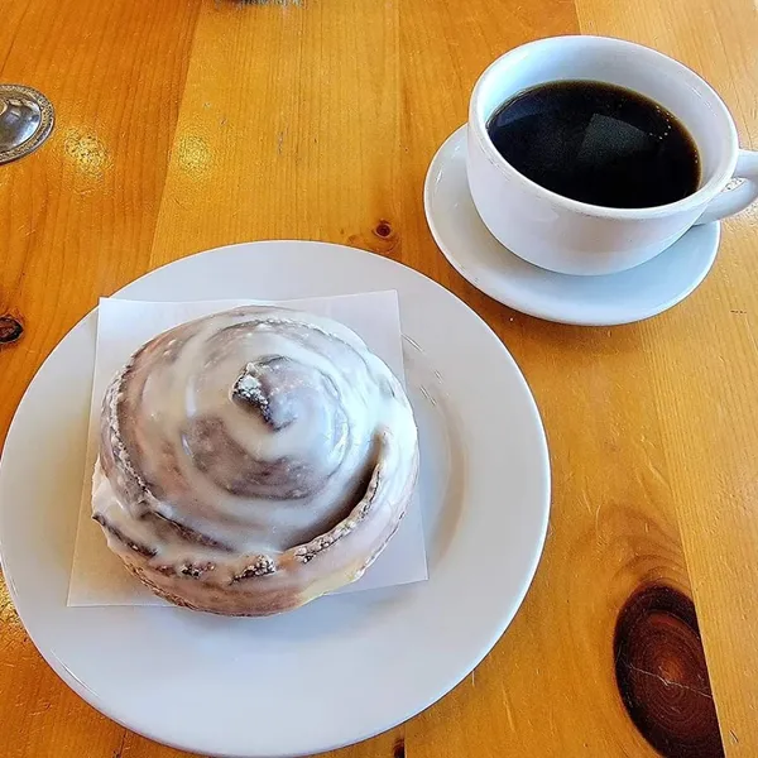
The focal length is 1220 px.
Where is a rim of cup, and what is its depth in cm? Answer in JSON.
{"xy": [585, 206], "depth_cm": 49.9}
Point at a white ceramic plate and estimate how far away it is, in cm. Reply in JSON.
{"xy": [543, 283], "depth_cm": 55.1}
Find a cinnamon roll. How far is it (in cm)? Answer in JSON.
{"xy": [254, 460], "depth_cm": 43.1}
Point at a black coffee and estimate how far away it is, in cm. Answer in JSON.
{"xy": [596, 144], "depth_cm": 54.6}
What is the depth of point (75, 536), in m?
0.473
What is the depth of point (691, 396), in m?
0.537
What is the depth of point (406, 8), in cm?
67.3
